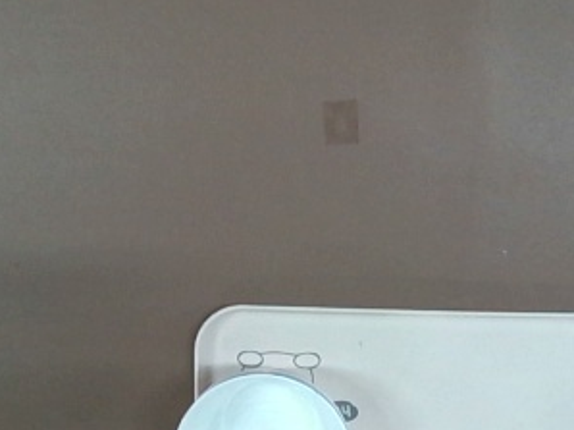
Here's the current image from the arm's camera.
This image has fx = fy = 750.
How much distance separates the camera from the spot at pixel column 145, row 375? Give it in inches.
21.2
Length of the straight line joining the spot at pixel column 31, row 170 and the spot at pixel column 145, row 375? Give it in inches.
6.5
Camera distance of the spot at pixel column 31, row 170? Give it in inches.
21.2
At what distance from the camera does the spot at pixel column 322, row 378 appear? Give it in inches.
20.9
